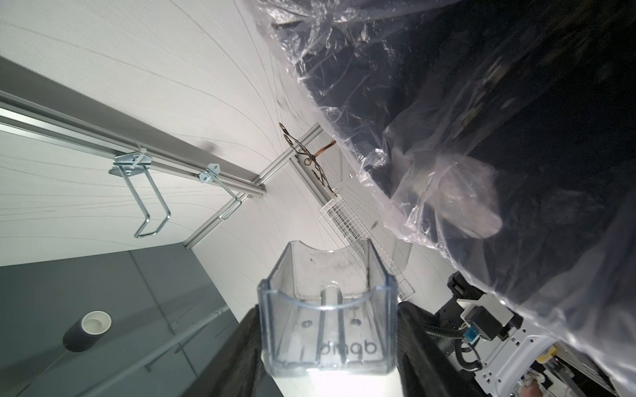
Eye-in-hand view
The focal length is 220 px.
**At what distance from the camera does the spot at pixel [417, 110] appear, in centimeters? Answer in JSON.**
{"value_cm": 19.6}

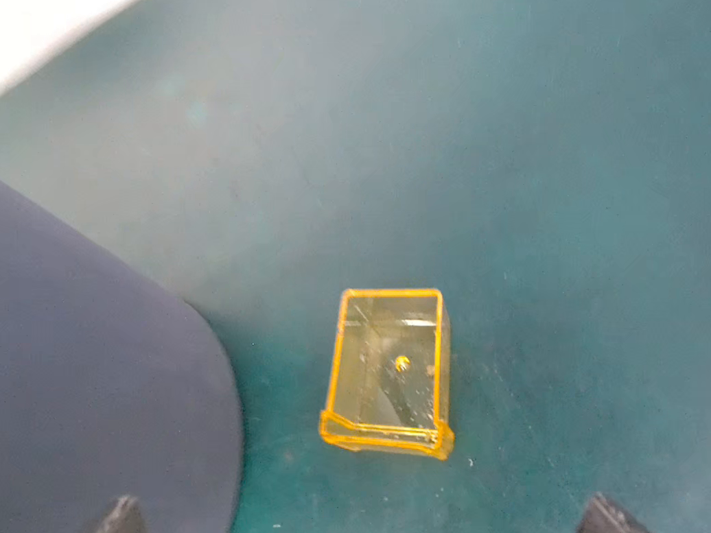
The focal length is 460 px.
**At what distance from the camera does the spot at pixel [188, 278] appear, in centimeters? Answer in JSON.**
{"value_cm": 27.7}

